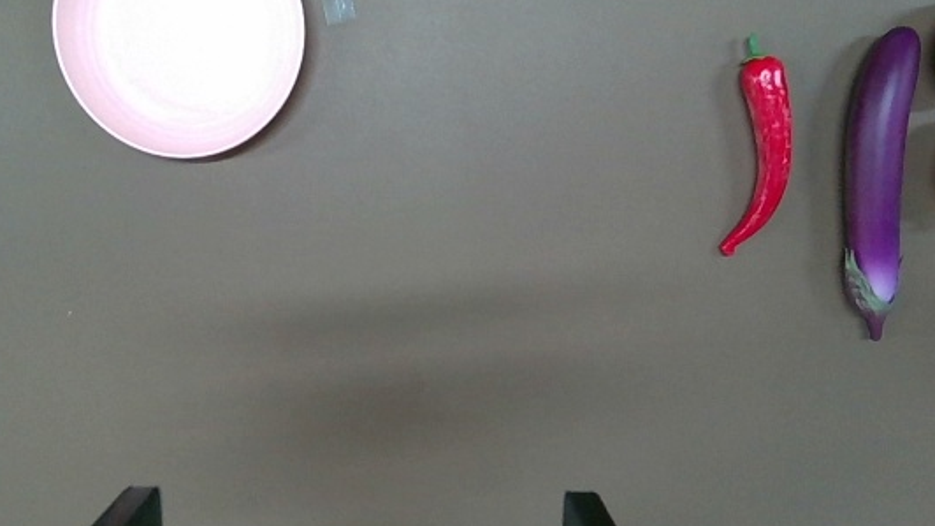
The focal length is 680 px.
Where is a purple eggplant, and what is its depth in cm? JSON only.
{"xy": [876, 180], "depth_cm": 52.9}
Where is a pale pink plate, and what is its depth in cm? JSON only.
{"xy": [176, 23], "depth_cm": 54.1}
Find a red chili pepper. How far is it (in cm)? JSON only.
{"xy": [765, 143], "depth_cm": 54.1}
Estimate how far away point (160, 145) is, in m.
0.544
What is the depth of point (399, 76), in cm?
55.1
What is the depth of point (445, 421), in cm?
59.2
